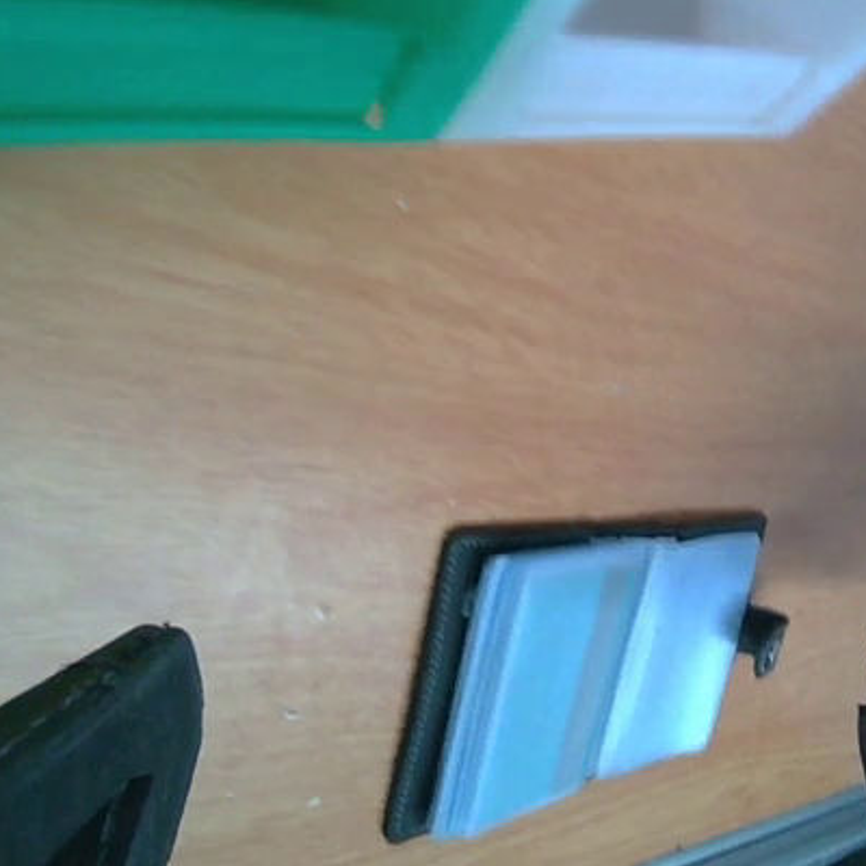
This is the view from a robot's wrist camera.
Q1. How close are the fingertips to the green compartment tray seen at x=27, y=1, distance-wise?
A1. 11.1 centimetres.

